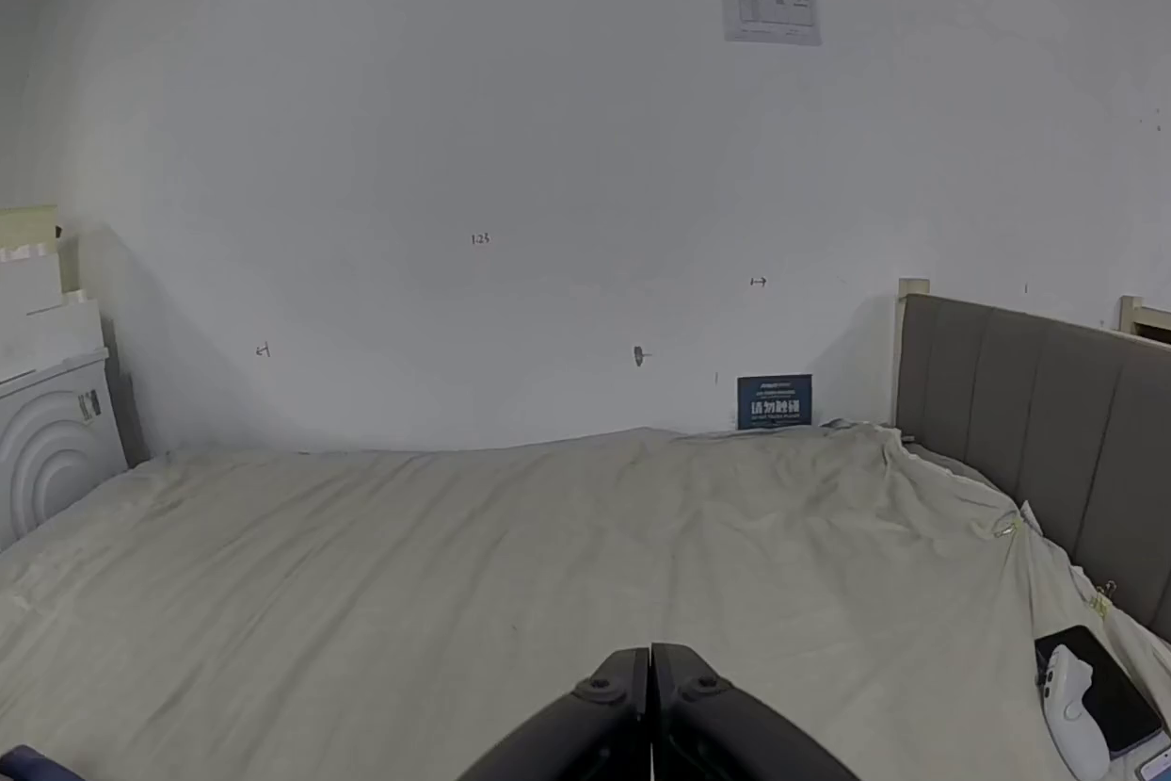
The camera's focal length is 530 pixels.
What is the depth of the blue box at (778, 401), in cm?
127.8
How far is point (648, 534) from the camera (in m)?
0.752
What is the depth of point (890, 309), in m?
1.183
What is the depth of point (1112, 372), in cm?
48.3
